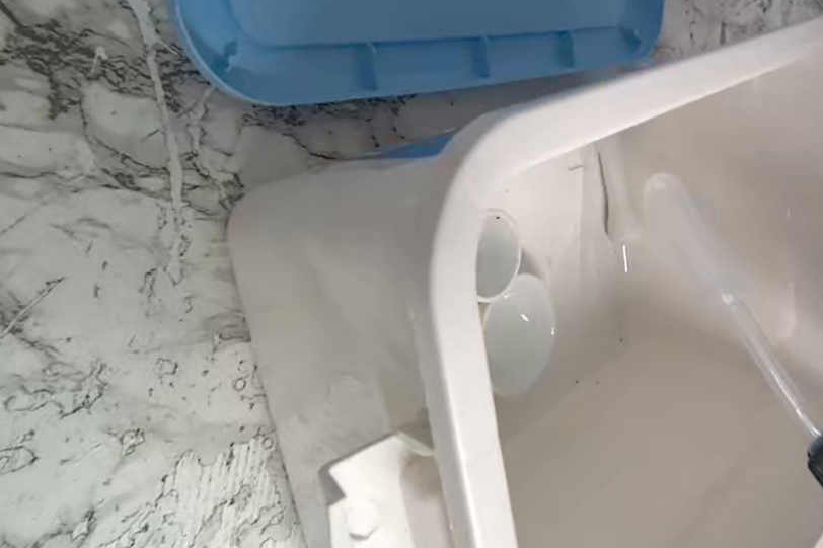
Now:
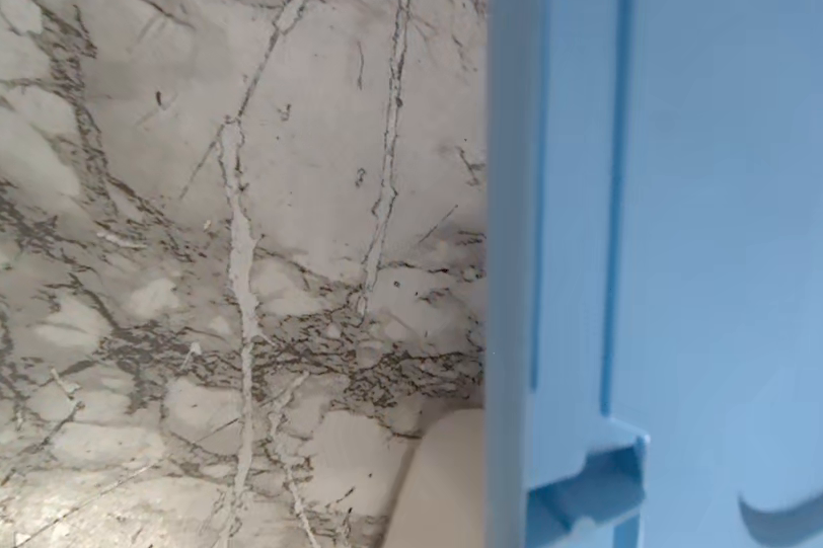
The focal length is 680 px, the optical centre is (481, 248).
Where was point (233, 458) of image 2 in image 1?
[164, 171]
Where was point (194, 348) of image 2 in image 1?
[99, 52]
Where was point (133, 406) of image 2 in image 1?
[54, 110]
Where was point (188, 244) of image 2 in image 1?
out of view
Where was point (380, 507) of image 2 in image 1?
hidden
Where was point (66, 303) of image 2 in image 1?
out of view
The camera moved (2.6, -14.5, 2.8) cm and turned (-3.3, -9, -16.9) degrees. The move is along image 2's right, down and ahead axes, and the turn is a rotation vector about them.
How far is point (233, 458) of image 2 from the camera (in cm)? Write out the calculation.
Same point in image 1: (164, 171)
Lens distortion: small, but non-square pixels can throw off triangulation
Estimated depth ≈ 25.0 cm
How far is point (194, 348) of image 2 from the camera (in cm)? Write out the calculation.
Same point in image 1: (99, 52)
Lens distortion: small, but non-square pixels can throw off triangulation
Estimated depth ≈ 23.1 cm
